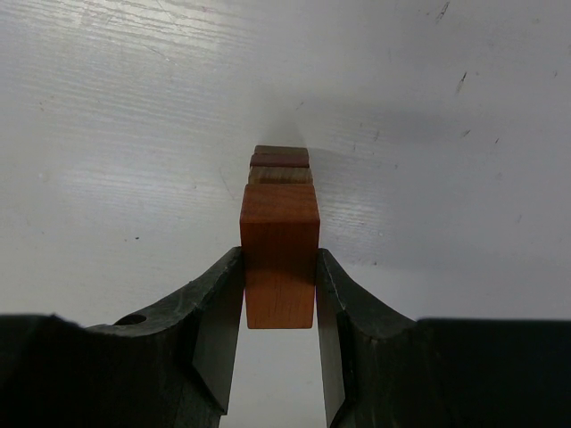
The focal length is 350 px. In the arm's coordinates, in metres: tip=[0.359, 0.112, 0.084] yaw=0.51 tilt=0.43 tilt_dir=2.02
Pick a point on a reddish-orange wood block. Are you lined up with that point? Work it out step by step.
Reddish-orange wood block: at (280, 213)
Going straight down, the gripper lands at: (279, 256)
Gap right in the picture ≈ 0.001 m
Gap up in the picture ≈ 0.024 m
Picture right, in the arm's axes = (cos(yaw), sin(yaw)) = (cos(0.51), sin(0.51)) = (0.873, 0.488)
Picture up, in the arm's axes = (-sin(yaw), cos(yaw)) = (-0.488, 0.873)
Move = gap right × picture right + gap up × picture up = 0.001 × (0.873, 0.488) + 0.024 × (-0.488, 0.873) = (-0.011, 0.021) m
Goal = tip + move = (0.359, 0.112) + (-0.011, 0.021) = (0.348, 0.133) m
Length of the move = √((-0.011)² + 0.021²) = 0.024 m
Lined up (within 0.02 m)? 0.024 ≥ 0.02, so no
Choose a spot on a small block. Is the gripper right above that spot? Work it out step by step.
Small block: at (260, 174)
Going straight down, the gripper lands at: (279, 256)
Gap right in the picture ≈ -0.009 m
Gap up in the picture ≈ 0.027 m
Picture right, in the arm's axes = (cos(yaw), sin(yaw)) = (cos(0.51), sin(0.51)) = (0.873, 0.488)
Picture up, in the arm's axes = (-sin(yaw), cos(yaw)) = (-0.488, 0.873)
Move = gap right × picture right + gap up × picture up = -0.009 × (0.873, 0.488) + 0.027 × (-0.488, 0.873) = (-0.021, 0.019) m
Goal = tip + move = (0.359, 0.112) + (-0.021, 0.019) = (0.338, 0.131) m
Length of the move = √((-0.021)² + 0.019²) = 0.028 m
Lined up (within 0.02 m)? 0.028 ≥ 0.02, so no
